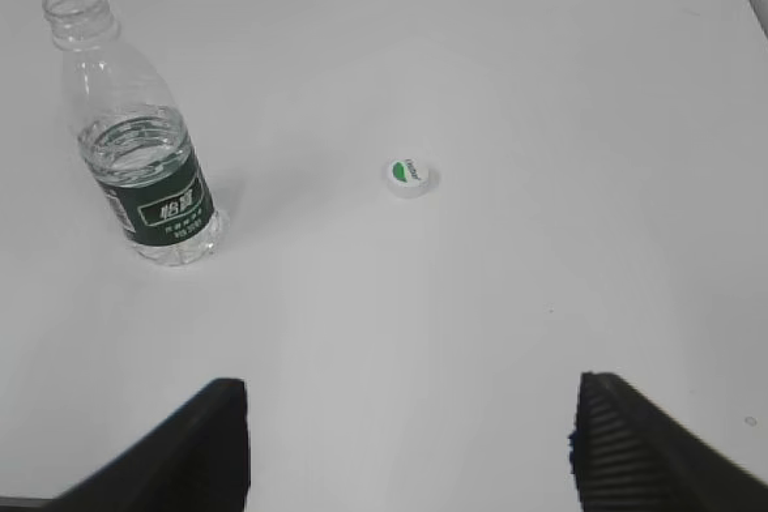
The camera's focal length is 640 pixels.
Operator: If the jaws kept going straight ahead, would they pass within 1.8 cm of the cap? Write 1 for yes and 0 for no.
Robot: 0
Operator: Which direction and how far sideways to align the fingertips with the bottle? Tell me briefly.
Robot: About 14.7 cm left, I think.
Operator: Give the along-axis distance from the fingertip plane to the bottle. Tell me briefly.
Robot: 25.8 cm along the approach axis.
Operator: How far must I push the gripper forward so the fingertips line up with the cap? Tell me briefly.
Robot: The cap is 35.2 cm ahead.
